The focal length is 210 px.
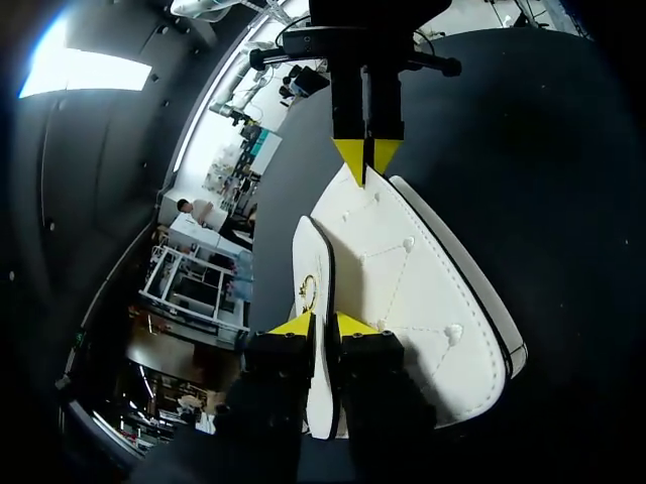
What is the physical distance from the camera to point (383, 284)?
0.116 m

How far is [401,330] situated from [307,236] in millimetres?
121

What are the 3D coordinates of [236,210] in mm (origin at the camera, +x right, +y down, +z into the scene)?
(-2397, -822, 5577)

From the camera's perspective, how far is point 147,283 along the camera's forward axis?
2.520m

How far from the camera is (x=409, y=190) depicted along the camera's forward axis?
0.175m

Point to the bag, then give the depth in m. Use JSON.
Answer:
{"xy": [404, 292], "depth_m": 0.099}

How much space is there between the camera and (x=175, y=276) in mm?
3184

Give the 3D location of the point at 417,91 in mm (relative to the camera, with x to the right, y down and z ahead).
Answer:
(128, -202, 218)

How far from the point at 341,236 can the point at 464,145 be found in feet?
0.437

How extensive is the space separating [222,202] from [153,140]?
2.784 m

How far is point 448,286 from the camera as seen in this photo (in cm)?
7.7

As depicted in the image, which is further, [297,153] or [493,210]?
[297,153]

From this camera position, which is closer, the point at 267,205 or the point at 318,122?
the point at 318,122

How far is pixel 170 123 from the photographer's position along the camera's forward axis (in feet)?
12.754

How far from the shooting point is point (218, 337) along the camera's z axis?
2.909 m

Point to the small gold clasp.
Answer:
(305, 294)

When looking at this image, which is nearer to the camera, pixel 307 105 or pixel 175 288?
pixel 307 105

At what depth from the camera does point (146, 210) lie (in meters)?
4.343

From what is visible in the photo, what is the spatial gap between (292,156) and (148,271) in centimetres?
381.2
